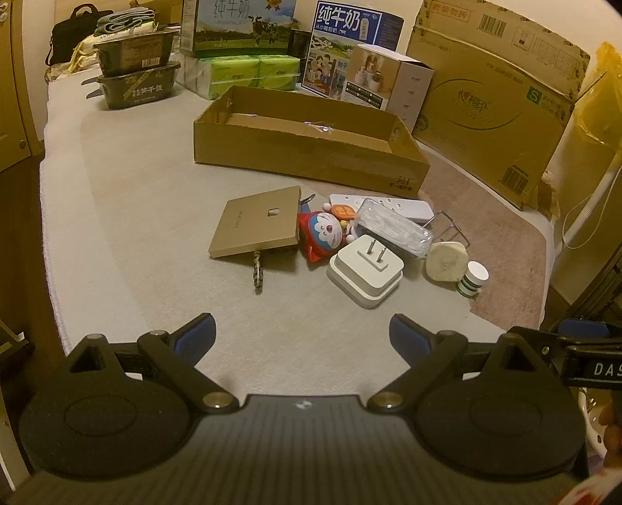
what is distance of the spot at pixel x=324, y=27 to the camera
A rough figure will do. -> 61 centimeters
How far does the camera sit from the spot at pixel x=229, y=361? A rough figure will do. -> 21 centimeters
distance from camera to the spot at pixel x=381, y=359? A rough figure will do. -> 24 centimeters
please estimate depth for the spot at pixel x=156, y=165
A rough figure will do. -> 37 centimeters
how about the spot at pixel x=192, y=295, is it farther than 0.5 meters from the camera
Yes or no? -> no
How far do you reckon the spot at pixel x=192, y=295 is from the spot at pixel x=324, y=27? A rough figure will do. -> 74 centimeters
